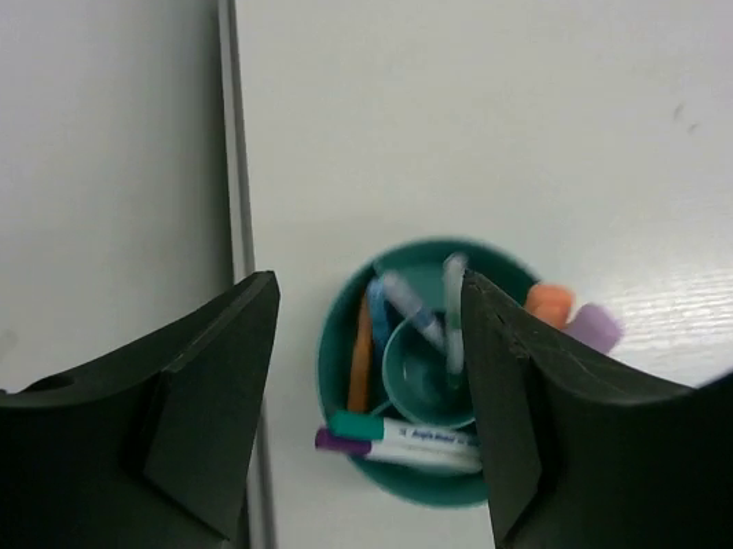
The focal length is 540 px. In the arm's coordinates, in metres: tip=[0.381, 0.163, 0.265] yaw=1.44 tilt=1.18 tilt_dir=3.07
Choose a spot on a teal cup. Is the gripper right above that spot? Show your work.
Teal cup: at (406, 387)
Going straight down, the gripper lands at: (418, 336)
Gap right in the picture ≈ -0.007 m
Gap up in the picture ≈ -0.027 m
Picture right, in the arm's axes = (cos(yaw), sin(yaw)) = (cos(1.44), sin(1.44)) = (0.130, 0.991)
Picture up, in the arm's axes = (-sin(yaw), cos(yaw)) = (-0.991, 0.130)
Move = gap right × picture right + gap up × picture up = -0.007 × (0.130, 0.991) + (-0.027) × (-0.991, 0.130) = (0.026, -0.010) m
Target = tip + move = (0.381, 0.163) + (0.026, -0.010) = (0.407, 0.153) m
Length of the move = √(0.026² + (-0.010)²) = 0.028 m
Lined up (within 0.02 m)? 0.028 ≥ 0.02, so no
